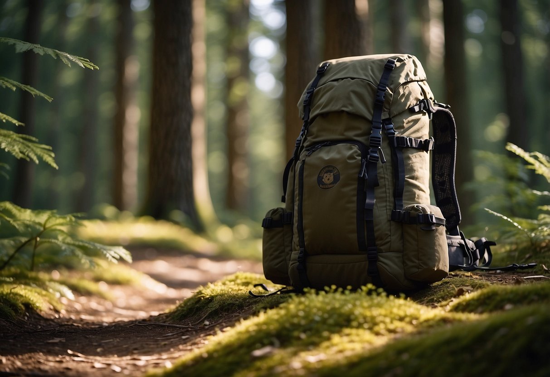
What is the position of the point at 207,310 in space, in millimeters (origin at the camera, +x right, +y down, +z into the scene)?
(-613, 1112, 4305)

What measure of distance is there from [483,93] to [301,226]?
29793 mm

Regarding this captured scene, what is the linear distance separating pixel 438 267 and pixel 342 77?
1761mm

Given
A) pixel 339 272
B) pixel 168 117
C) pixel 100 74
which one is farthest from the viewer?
pixel 100 74

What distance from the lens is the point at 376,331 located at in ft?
9.35

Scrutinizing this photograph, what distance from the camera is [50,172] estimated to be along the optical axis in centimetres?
3116

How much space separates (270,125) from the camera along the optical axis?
3969cm

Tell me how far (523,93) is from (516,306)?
426 inches

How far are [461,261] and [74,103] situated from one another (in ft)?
100

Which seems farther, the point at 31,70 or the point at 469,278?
the point at 31,70

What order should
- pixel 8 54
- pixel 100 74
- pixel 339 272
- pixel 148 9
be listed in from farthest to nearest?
1. pixel 100 74
2. pixel 148 9
3. pixel 8 54
4. pixel 339 272

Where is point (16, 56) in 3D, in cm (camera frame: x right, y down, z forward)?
(-998, -509, 1816)

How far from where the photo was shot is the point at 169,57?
10.7 meters

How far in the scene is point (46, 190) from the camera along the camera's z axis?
108ft

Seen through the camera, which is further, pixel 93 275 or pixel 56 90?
pixel 56 90

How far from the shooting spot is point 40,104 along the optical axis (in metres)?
26.3

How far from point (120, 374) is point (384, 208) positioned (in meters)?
2.22

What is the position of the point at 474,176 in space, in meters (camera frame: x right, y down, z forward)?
(4.42, -0.26, 10.43)

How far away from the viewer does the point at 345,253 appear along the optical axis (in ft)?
12.3

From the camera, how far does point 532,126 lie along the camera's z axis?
23547mm

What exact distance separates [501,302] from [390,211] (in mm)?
1021

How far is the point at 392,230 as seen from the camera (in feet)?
11.9

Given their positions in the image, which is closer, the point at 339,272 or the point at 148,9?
the point at 339,272
